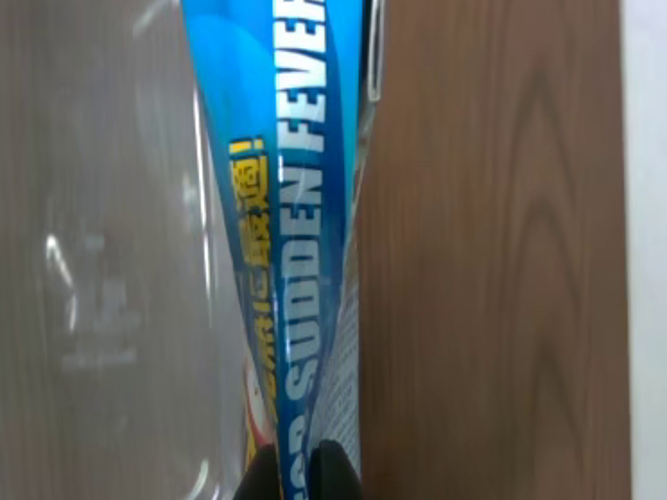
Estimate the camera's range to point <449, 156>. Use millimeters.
about 385 millimeters
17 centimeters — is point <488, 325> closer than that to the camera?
nope
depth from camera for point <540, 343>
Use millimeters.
about 430 millimeters
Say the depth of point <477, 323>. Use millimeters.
about 398 millimeters
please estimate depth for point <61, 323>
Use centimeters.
about 26.3 centimeters
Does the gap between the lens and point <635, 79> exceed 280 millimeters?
yep
